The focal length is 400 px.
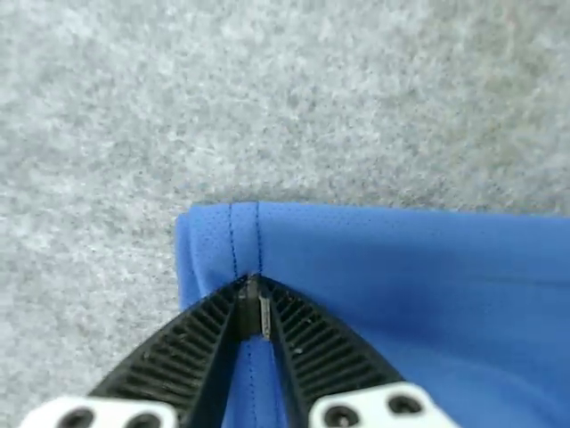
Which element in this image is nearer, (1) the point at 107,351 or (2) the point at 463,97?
(2) the point at 463,97

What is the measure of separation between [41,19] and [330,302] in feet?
0.352

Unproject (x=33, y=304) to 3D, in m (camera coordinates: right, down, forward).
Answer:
(-0.075, 0.029, 0.127)

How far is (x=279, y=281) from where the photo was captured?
0.116m

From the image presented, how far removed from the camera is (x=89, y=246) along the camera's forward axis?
0.397 feet

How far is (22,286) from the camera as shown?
0.125 metres

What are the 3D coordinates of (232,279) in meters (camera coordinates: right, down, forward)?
(-0.012, 0.020, 0.116)

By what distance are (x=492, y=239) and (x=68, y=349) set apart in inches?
5.19

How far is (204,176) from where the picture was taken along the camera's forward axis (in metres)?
0.114

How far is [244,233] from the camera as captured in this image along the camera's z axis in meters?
0.111

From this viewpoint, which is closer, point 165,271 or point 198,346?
point 198,346

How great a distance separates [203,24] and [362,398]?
92mm

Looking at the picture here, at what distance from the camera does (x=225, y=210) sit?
11.2 centimetres

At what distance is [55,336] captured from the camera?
131mm

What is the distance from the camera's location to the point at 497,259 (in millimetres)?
108

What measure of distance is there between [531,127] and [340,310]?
0.071m

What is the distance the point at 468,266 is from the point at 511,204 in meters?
0.023

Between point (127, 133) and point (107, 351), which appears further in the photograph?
point (107, 351)

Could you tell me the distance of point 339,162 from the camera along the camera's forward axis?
0.369 feet

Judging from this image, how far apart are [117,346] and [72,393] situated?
2.6 centimetres

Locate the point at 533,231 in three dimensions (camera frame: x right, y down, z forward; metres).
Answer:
(0.067, 0.005, 0.105)
